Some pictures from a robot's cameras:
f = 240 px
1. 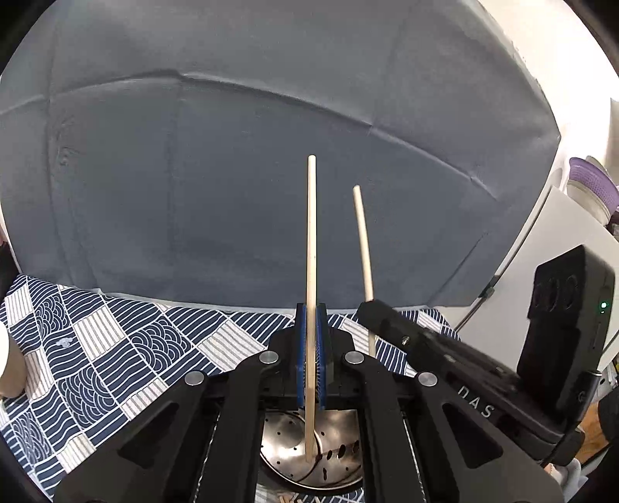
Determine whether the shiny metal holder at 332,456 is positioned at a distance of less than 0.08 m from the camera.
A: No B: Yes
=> A
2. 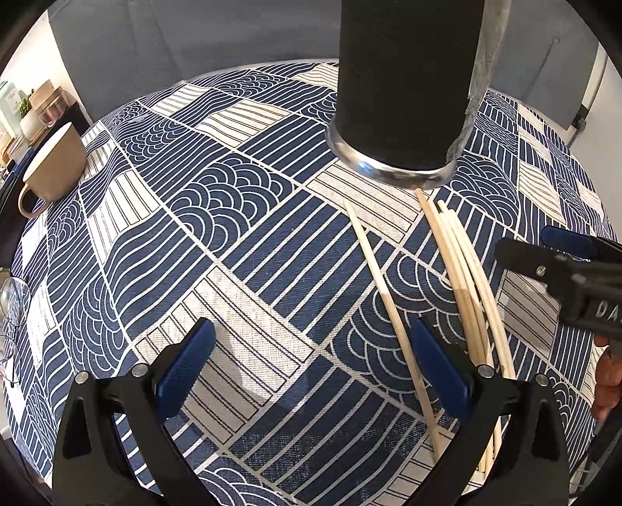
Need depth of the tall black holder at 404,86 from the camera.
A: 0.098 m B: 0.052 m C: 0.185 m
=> A
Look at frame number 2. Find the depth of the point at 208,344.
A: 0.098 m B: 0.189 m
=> A
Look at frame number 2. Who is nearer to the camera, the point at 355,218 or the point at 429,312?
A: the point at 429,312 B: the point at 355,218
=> A
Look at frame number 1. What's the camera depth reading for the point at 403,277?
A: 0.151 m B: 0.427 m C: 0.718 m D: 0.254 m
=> B
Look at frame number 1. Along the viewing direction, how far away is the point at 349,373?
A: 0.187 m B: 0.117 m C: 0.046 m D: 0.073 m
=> D
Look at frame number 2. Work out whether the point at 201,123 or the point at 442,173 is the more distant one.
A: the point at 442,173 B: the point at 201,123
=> B
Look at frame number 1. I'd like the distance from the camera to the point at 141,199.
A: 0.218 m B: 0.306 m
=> A
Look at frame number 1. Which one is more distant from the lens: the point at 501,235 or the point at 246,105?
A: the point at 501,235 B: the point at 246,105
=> A
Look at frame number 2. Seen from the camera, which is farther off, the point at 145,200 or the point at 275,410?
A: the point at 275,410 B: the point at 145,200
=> B
